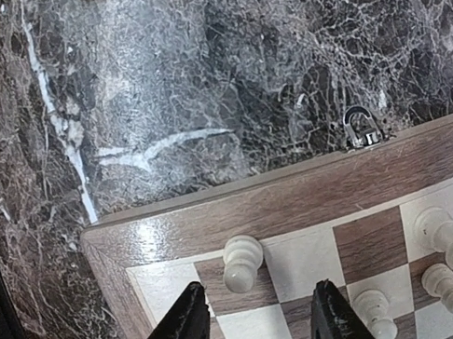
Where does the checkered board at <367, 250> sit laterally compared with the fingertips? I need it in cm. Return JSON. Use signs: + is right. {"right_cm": 4.6}
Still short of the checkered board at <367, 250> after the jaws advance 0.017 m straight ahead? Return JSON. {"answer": true}
